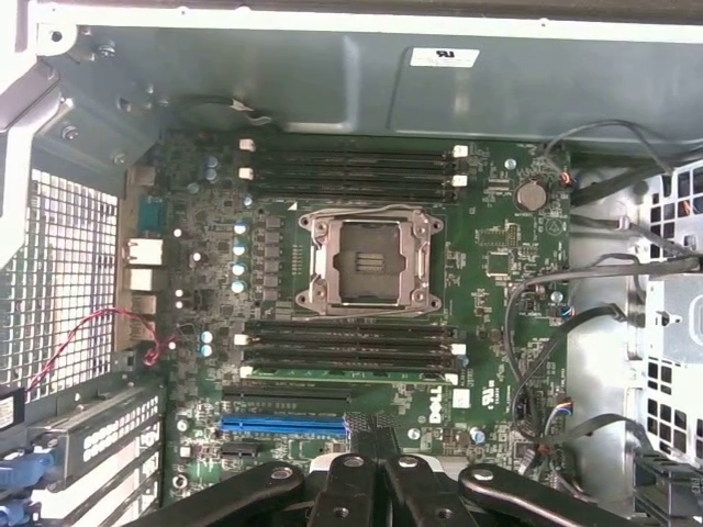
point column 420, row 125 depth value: 11.5 inches
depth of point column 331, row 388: 12.1 inches
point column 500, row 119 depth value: 10.8 inches
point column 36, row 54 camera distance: 6.5 inches
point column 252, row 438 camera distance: 12.1 inches
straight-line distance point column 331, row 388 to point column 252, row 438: 2.6 inches
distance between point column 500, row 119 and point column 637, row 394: 8.9 inches
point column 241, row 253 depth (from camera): 11.9 inches
